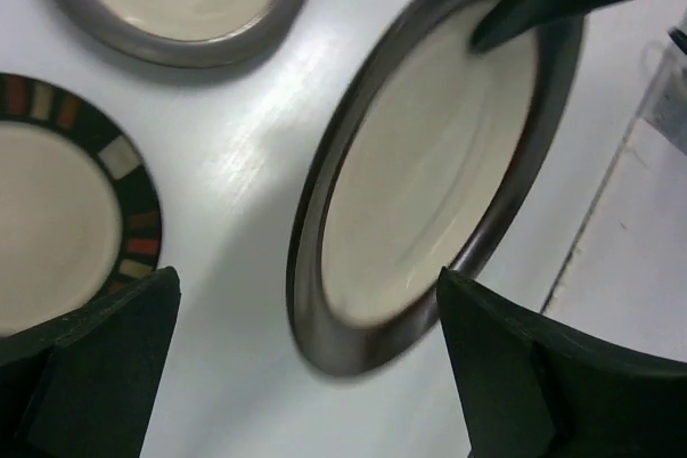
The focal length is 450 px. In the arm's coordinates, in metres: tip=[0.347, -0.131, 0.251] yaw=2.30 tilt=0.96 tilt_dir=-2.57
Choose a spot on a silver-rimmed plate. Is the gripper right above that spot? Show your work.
Silver-rimmed plate: pixel (119, 16)
Where the gripper would land: (296, 277)
Offset right in the image ≈ -0.113 m
Offset up in the image ≈ 0.203 m
Image right, in the arm's axes = (cos(yaw), sin(yaw)) = (cos(2.30), sin(2.30)) = (-0.666, 0.746)
Image up, in the arm's axes = (-sin(yaw), cos(yaw)) = (-0.746, -0.666)
Move = offset right × image right + offset up × image up = -0.113 × (-0.666, 0.746) + 0.203 × (-0.746, -0.666) = (-0.076, -0.219) m
Target = tip + move = (0.347, -0.131) + (-0.076, -0.219) = (0.271, -0.350) m
Distance to move = √((-0.076)² + (-0.219)²) = 0.232 m
Lined up (within 0.02 m)? 0.232 ≥ 0.02, so no
